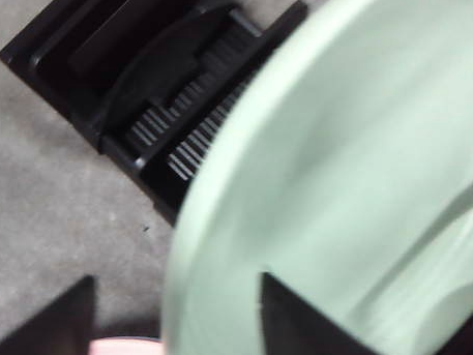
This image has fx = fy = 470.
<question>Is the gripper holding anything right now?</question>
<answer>Not clearly; a pale green rim is between its fingers</answer>
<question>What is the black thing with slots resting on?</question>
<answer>A grey surface</answer>
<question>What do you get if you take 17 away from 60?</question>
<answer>43</answer>
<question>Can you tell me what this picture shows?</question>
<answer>A close, blurry view of a large pale green dish in front of a black slotted object on a grey surface, with dark gripper fingers at the bottom edge.</answer>
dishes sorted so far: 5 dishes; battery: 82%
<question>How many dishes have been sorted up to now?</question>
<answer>So far, 5 dishes have been sorted.</answer>
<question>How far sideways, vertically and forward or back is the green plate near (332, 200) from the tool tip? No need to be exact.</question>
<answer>57 mm to the right / 2 mm up / 52 mm forward</answer>
